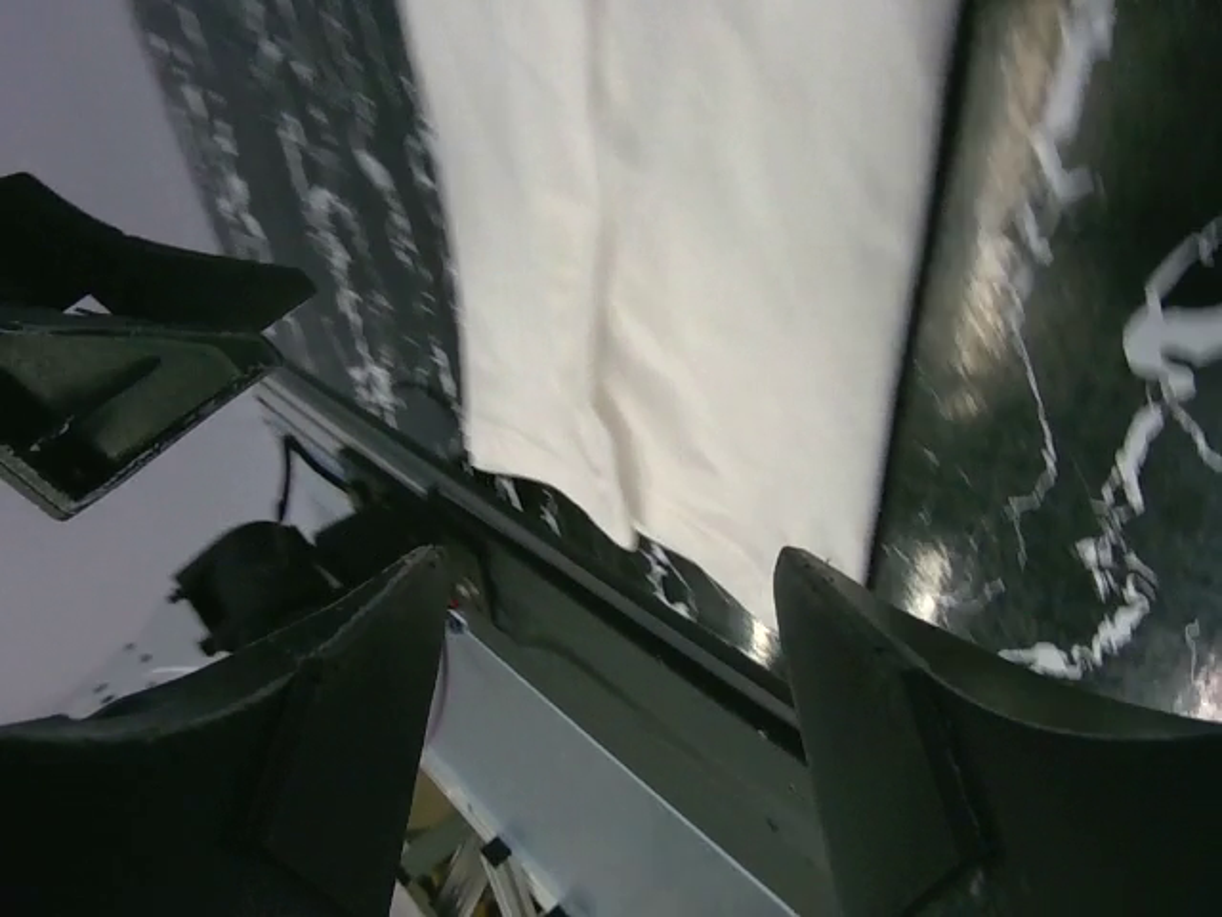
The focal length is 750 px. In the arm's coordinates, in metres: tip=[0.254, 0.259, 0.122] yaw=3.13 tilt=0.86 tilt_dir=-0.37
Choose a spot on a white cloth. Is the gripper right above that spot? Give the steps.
White cloth: at (684, 182)
Where the gripper would land: (896, 387)
Error right in the image ≈ -0.078 m
Error up in the image ≈ 0.043 m
Image right, in the arm's axes = (cos(yaw), sin(yaw)) = (cos(3.13), sin(3.13)) = (-1.000, 0.012)
Image up, in the arm's axes = (-sin(yaw), cos(yaw)) = (-0.012, -1.000)
Move = error right × image right + error up × image up = -0.078 × (-1.000, 0.012) + 0.043 × (-0.012, -1.000) = (0.077, -0.044) m
New position = tip + move = (0.254, 0.259) + (0.077, -0.044) = (0.331, 0.215) m
Distance to move = √(0.077² + (-0.044)²) = 0.089 m
Lined up (within 0.02 m)? 0.089 ≥ 0.02, so no
